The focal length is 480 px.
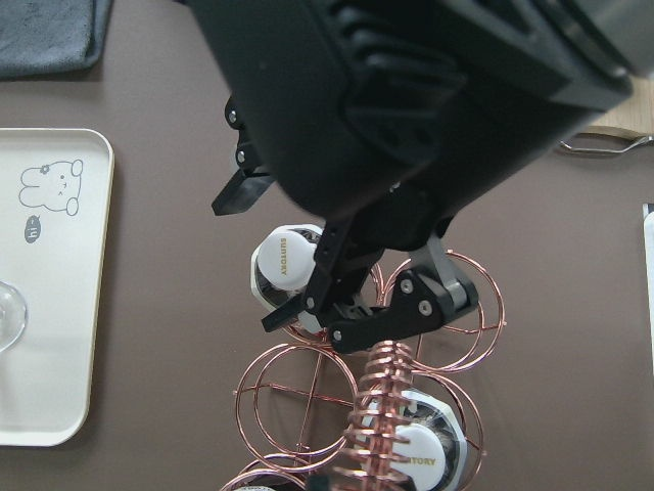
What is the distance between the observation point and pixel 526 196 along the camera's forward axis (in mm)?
479

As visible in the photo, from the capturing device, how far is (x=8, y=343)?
45.3 cm

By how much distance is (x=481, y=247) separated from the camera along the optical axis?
0.470 meters

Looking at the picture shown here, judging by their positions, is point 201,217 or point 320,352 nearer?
point 320,352

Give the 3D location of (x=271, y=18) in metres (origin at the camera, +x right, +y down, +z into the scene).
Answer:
(-0.010, -0.039, 0.082)

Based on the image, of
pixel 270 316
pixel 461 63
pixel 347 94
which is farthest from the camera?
pixel 270 316

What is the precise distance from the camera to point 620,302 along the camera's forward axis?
1.500 ft

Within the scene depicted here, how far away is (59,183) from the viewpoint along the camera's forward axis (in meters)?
0.485

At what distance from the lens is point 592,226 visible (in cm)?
47.2

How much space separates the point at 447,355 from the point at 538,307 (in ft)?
0.329

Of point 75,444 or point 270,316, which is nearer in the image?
point 270,316

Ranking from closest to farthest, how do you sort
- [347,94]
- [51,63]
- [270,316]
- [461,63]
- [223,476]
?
[347,94] → [461,63] → [270,316] → [223,476] → [51,63]

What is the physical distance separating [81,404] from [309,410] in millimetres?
213

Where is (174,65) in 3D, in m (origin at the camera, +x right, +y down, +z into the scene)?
(-0.165, -0.196, 0.511)

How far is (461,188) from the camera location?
0.153m

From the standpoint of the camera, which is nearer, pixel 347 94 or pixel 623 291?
pixel 347 94

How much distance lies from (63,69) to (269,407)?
1.334ft

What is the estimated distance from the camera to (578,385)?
0.443 m

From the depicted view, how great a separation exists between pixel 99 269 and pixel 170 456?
7.44 inches

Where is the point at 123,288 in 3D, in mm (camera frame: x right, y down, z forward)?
(-200, 40, 465)

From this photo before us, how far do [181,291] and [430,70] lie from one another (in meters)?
0.415

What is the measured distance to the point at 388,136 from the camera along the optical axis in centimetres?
8.2

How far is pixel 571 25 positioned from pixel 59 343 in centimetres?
48.7
